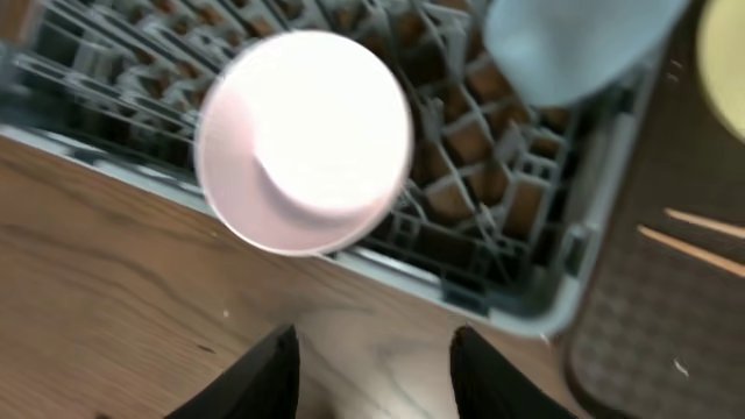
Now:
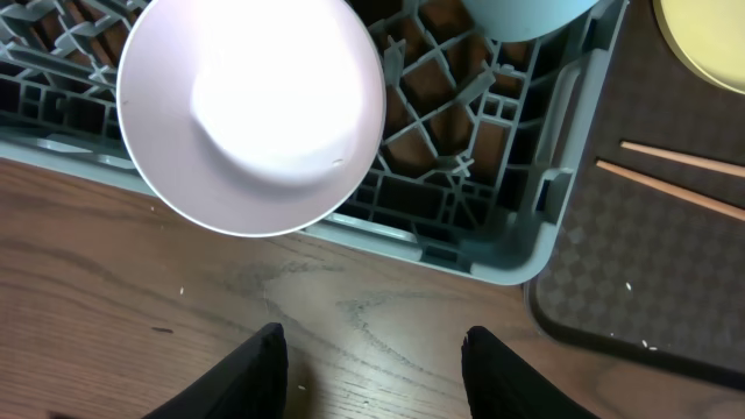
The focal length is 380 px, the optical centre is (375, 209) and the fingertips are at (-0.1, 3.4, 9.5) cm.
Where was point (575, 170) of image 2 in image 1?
[600, 226]
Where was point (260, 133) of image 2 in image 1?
[308, 171]
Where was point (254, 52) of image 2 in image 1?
[311, 106]
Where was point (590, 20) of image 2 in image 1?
[622, 91]
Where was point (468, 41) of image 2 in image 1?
[509, 106]
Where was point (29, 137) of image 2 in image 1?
[131, 163]
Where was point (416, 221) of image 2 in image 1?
[447, 269]
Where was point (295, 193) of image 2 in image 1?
[329, 223]
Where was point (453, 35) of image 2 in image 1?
[493, 99]
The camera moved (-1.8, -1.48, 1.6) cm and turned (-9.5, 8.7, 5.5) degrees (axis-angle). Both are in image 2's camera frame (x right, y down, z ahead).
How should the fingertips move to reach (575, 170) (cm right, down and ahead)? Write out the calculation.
In image 1: (600, 226)
Lens distortion: small
With the camera's turn undone = (600, 226) rotated by (9.5, -8.7, -5.5) degrees = (527, 146)
Disparity in x = 527 - 575 = -48 px
Pixels from centre = 527 - 375 = 152 px
Depth = (focal length × move right - pixels from centre × move ahead) / disparity = (380 × (-1.8) - 152 × 1.6) / (-48) = (-684 - 243.2) / (-48) = -927.2 / (-48) = 19.3 cm
Right of the camera = (x - centre x) × depth / focal length = (575 - 375) × 19.3 / 380 = 10.2 cm
Down from the camera = (y - centre y) × depth / focal length = (170 - 209) × 19.3 / 380 = -2.0 cm
Offset = (right, down, depth) - fingertips = (10.2, -2.0, 19.3) - (-0.1, 3.4, 9.5) = (10.3, -5.4, 9.8) cm
Between the fingers? no
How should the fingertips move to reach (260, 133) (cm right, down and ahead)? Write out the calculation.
In image 1: (308, 171)
Lens distortion: small
With the camera's turn undone = (308, 171) rotated by (9.5, -8.7, -5.5) degrees = (236, 113)
Disparity in x = 236 - 260 = -24 px
Pixels from centre = 236 - 375 = -139 px
Depth = (focal length × move right - pixels from centre × move ahead) / disparity = (380 × (-1.8) - (-139) × 1.6) / (-24) = (-684 - (-222.4)) / (-24) = -461.6 / (-24) = 19.2 cm
Right of the camera = (x - centre x) × depth / focal length = (260 - 375) × 19.2 / 380 = -5.8 cm
Down from the camera = (y - centre y) × depth / focal length = (133 - 209) × 19.2 / 380 = -3.8 cm
Offset = (right, down, depth) - fingertips = (-5.8, -3.8, 19.2) - (-0.1, 3.4, 9.5) = (-5.7, -7.2, 9.7) cm
Between the fingers? no
